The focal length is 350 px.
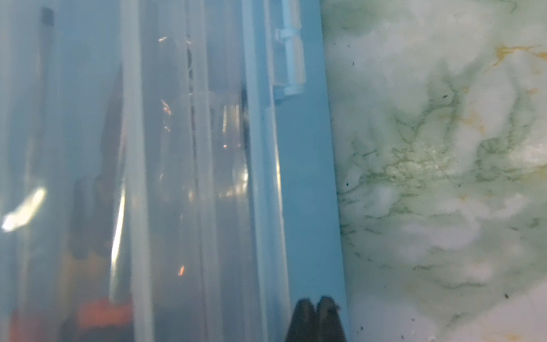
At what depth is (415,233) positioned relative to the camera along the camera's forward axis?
0.493ft

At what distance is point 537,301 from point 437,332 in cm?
4.0

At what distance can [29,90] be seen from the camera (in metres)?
0.089

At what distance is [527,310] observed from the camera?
13.2 centimetres

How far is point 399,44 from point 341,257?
0.094 meters

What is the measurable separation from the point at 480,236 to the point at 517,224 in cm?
1.4

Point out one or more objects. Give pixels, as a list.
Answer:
- small light-blue hinge clip [288, 29]

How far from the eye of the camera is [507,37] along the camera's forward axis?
0.408 feet

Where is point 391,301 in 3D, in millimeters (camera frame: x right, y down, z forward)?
(52, 52, 158)

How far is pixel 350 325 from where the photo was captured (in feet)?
0.554

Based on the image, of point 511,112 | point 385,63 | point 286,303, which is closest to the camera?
point 286,303

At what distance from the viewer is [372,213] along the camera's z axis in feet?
0.520

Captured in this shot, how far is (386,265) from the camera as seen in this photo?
0.158 meters

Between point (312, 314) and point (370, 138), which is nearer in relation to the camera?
point (312, 314)

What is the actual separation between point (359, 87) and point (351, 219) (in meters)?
0.057

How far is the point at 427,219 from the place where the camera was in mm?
147

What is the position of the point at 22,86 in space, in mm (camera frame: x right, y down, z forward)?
(-60, -20, 89)

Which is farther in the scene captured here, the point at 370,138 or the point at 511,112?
the point at 370,138
